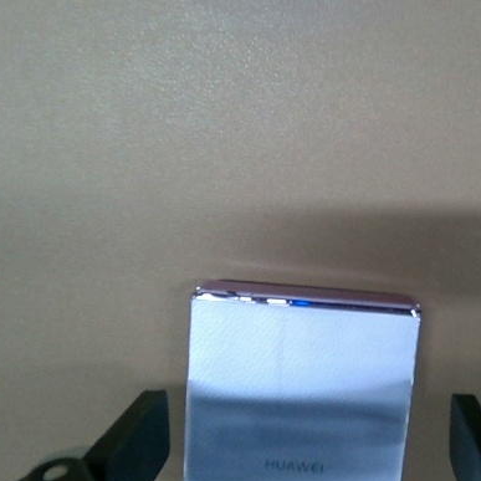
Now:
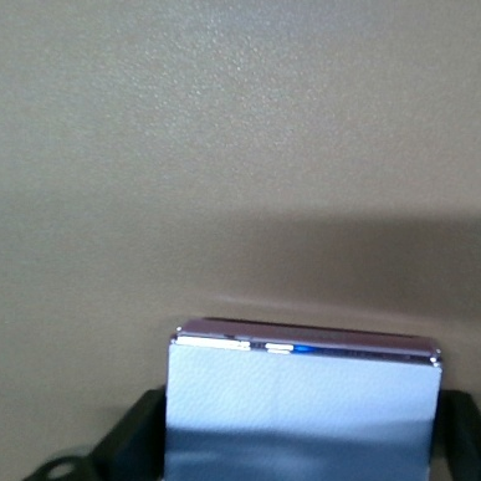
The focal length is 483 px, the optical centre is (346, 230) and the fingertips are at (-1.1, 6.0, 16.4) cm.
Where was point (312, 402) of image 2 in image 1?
[311, 347]
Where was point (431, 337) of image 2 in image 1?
[413, 296]
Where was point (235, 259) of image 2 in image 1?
[245, 229]
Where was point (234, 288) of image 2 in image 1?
[244, 255]
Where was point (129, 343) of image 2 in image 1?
[153, 304]
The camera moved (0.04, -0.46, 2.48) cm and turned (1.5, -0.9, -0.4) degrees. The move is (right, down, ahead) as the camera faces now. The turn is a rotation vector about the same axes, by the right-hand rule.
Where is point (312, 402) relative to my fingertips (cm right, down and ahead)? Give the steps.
In image 1: (311, 347)
Lens distortion: small
With the camera's turn undone = (311, 347) rotated by (-1.5, 0.9, 0.4) degrees = (318, 360)
Disparity in y = 360 − 402 = -42 px
Pixels from centre = 360 − 230 = 130 px
Depth = (focal length × move down − pixels from centre × move ahead) ÷ disparity = (483 × (-0.46) − 130 × 2.48) ÷ (-42) = (-222.18 − 322.4) ÷ (-42) = -544.58 ÷ (-42) = 13.0 cm
Right of the camera = (x − centre x) × depth ÷ focal length = (312 − 346) × 13.0 ÷ 483 = -0.9 cm
Down from the camera = (y − centre y) × depth ÷ focal length = (402 − 230) × 13.0 ÷ 483 = 4.6 cm
From the fingertips = (right, down, depth) − fingertips = (-0.9, 4.6, 13.0) − (-1.1, 6.0, 16.4) = (0.2, -1.4, -3.4) cm
Would the fingertips close on that exact spot? maybe
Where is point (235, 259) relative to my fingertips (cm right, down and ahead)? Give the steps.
In image 1: (245, 229)
Lens distortion: small
With the camera's turn undone = (245, 229) rotated by (-1.5, 0.9, 0.4) degrees = (253, 241)
Disparity in x = 253 − 235 = 18 px
Pixels from centre = 253 − 346 = -93 px
Depth = (focal length × move right − pixels from centre × move ahead) ÷ disparity = (483 × 0.04 − (-93) × 2.48) ÷ 18 = (19.32 − (-230.64)) ÷ 18 = 249.96 ÷ 18 = 13.9 cm
Right of the camera = (x − centre x) × depth ÷ focal length = (235 − 346) × 13.9 ÷ 483 = -3.2 cm
Down from the camera = (y − centre y) × depth ÷ focal length = (259 − 230) × 13.9 ÷ 483 = 0.8 cm
From the fingertips = (right, down, depth) − fingertips = (-3.2, 0.8, 13.9) − (-1.1, 6.0, 16.4) = (-2.1, -5.2, -2.5) cm
Would the fingertips close on that exact spot? no
